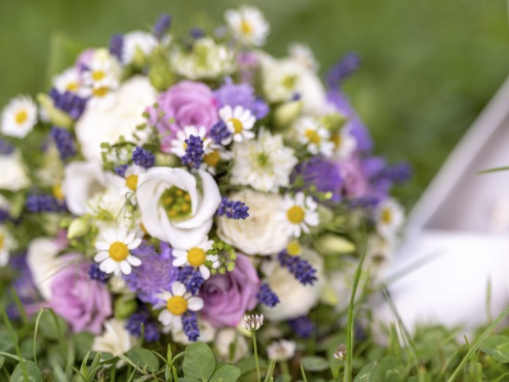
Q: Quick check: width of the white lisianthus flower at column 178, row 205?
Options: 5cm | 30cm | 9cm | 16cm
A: 5cm
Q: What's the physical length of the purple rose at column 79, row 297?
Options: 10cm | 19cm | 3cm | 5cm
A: 5cm
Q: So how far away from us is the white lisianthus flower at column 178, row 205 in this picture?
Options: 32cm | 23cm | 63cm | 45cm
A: 63cm
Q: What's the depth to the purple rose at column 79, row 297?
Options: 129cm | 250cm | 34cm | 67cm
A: 67cm
